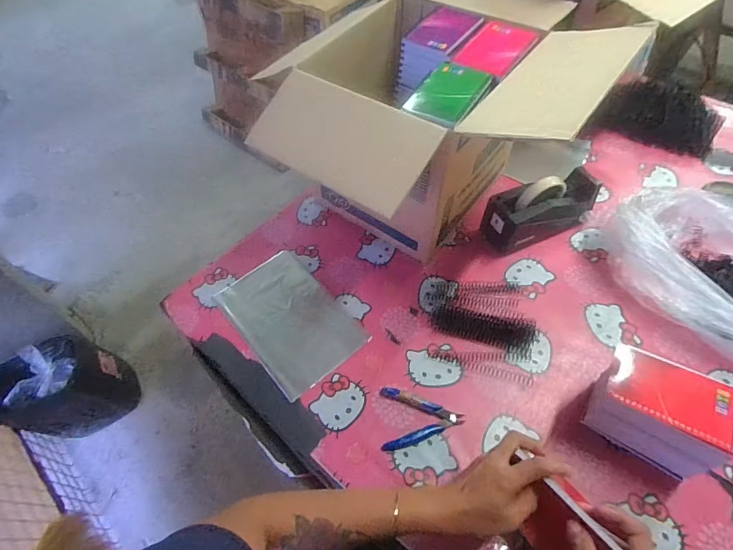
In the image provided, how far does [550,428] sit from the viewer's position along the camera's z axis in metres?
0.625

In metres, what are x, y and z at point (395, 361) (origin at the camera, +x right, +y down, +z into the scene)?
(0.046, 0.143, 0.685)

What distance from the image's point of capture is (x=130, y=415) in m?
1.552

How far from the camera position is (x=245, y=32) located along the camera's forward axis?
2144 millimetres

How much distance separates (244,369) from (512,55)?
0.653m

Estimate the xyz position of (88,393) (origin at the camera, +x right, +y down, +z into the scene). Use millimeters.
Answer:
(-976, 415, 1378)

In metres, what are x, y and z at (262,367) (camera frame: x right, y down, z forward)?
(-0.175, 0.154, 0.675)

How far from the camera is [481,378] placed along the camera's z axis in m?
0.669

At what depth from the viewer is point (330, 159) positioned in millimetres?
581

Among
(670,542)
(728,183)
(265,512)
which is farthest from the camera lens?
(728,183)

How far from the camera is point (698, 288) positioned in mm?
669

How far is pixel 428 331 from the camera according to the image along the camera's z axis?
713mm

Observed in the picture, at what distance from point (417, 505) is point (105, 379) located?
1383 mm

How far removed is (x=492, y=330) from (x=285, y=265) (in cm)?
39.7

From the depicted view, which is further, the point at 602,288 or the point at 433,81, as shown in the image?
the point at 602,288

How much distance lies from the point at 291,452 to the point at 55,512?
100.3 centimetres

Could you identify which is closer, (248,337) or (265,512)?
(265,512)

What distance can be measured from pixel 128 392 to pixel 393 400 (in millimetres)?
1327

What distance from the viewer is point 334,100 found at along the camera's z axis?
56.9 centimetres

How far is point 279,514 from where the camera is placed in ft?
1.370

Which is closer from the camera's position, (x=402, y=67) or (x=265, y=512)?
(x=265, y=512)

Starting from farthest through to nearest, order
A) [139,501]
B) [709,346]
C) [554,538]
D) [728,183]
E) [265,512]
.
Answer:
[139,501]
[728,183]
[709,346]
[554,538]
[265,512]

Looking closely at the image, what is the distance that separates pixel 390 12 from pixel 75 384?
1.437 meters
